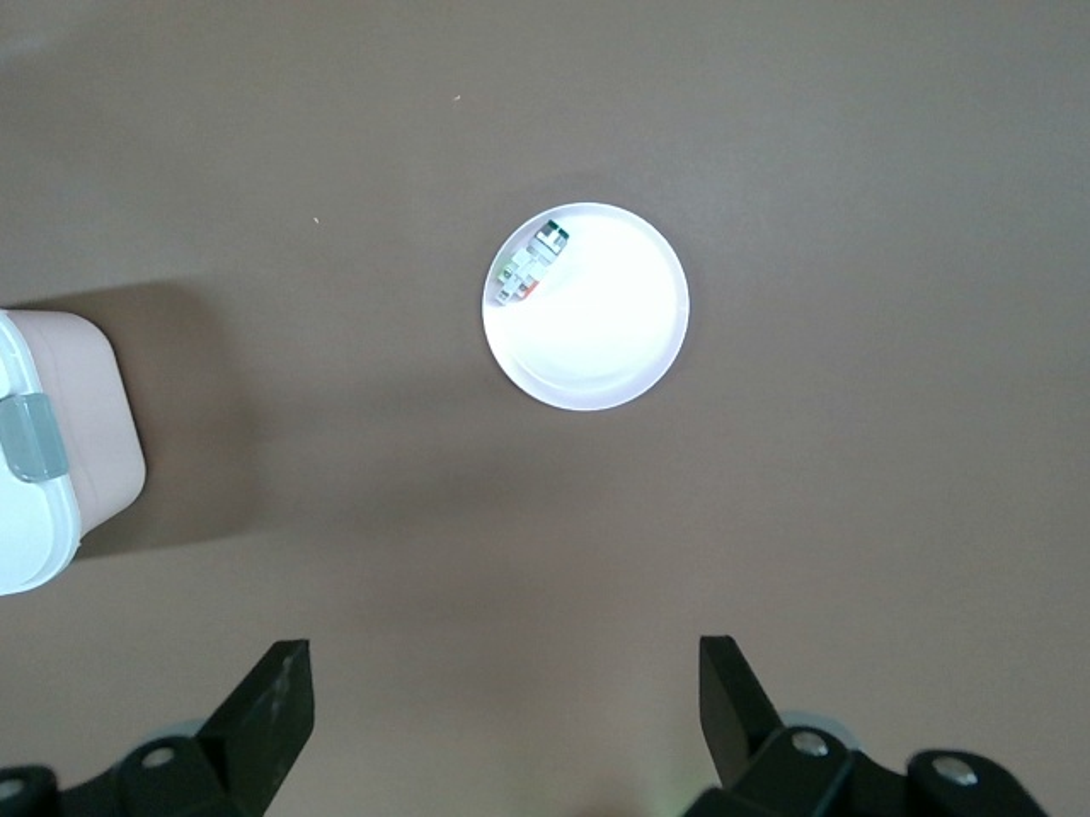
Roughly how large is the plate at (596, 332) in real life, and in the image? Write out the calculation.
Real span: about 18.4 cm
Opposite edges: (585, 203), (585, 409)
Apparent span = 409 - 203 = 206 px
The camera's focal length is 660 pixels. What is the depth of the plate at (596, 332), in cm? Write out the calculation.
Distance from the camera = focal length * real span / apparent span = 660 * 18.4 / 206 = 59.0 cm
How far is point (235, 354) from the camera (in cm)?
62.4
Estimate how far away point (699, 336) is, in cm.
60.5
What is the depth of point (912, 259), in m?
0.586
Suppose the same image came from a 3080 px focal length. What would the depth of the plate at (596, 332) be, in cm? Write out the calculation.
Distance from the camera = focal length * real span / apparent span = 3080 * 18.4 / 206 = 275.1 cm
